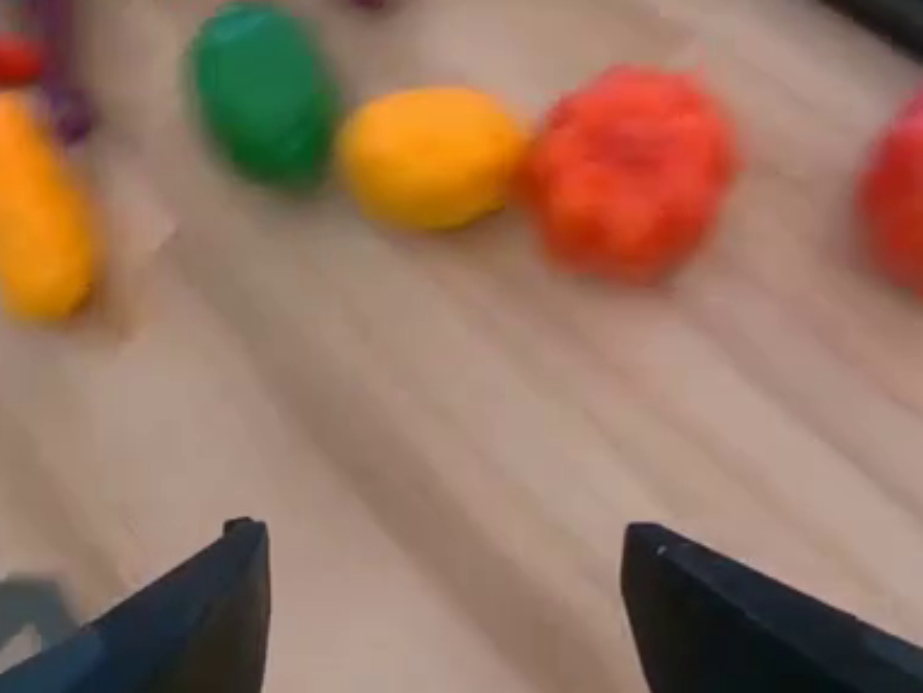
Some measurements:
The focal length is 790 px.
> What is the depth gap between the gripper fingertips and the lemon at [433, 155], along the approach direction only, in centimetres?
22.1 centimetres
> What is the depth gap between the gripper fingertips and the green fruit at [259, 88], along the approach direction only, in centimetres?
25.4 centimetres
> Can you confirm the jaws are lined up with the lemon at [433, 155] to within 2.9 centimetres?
no
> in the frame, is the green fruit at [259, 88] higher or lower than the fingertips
higher
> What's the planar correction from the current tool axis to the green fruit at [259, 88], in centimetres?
6.3 centimetres to the left / 7.1 centimetres up
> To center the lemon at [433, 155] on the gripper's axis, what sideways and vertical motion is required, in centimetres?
0.8 centimetres to the right / 4.5 centimetres up
